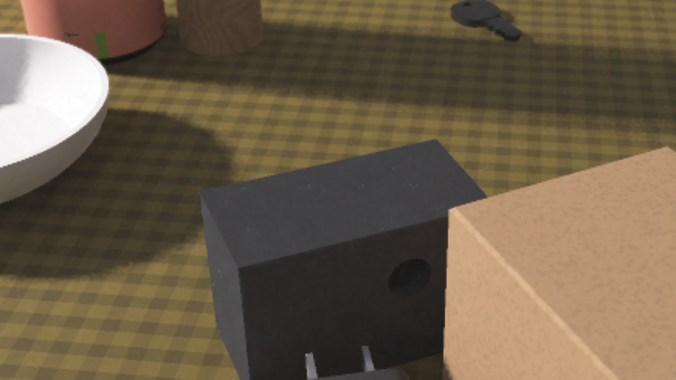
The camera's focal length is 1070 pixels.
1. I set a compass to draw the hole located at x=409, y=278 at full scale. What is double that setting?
1.1cm
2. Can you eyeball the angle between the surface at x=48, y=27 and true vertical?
0°
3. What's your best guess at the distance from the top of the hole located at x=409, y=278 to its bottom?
1.0cm
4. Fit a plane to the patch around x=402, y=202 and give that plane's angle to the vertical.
90°
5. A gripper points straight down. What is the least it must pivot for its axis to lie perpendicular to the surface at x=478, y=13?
1°
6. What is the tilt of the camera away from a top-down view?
56°
